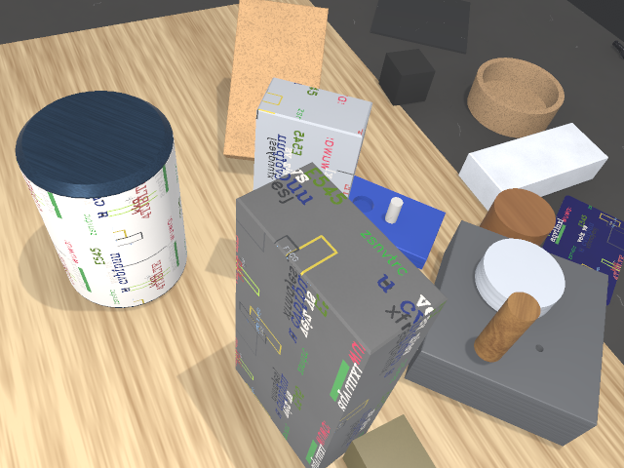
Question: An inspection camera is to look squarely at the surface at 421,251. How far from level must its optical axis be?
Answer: 89°

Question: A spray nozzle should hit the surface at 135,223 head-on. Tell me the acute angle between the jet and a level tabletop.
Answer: 0°

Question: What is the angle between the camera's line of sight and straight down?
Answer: 38°

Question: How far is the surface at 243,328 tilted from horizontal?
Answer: 90°

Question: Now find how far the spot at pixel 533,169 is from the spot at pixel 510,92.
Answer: 12 cm

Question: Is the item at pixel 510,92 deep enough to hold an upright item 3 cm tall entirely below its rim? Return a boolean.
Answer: false

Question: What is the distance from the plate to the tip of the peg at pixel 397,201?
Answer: 2 cm

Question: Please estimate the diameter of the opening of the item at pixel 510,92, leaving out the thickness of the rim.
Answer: 7 cm

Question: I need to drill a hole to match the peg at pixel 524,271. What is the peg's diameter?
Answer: 5 cm

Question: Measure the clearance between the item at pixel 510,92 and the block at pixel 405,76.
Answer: 4 cm

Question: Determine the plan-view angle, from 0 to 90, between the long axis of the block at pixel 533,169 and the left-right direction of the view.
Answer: 26°

